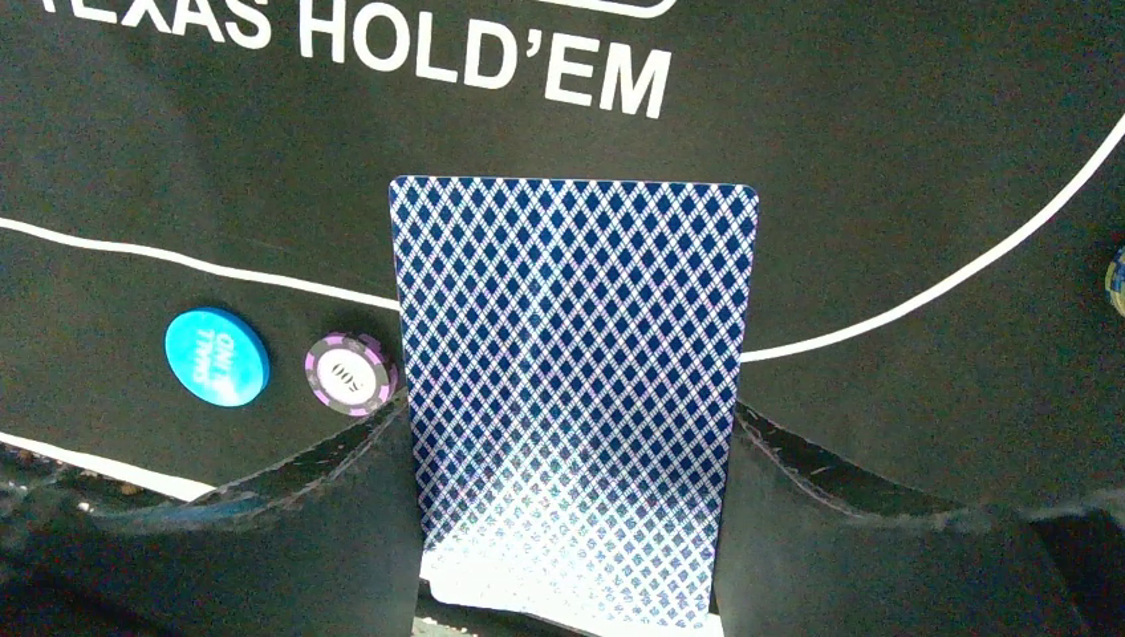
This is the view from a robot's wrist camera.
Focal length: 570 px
**Question:** In the real world, how wide is the blue round button? Answer in inches. Roughly is fine. Format: JSON
**Answer:** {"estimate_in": 2}

**Question:** Give the depth of the blue round button relative to the camera. Answer in inches. Roughly is fine. Format: JSON
**Answer:** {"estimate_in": 10}

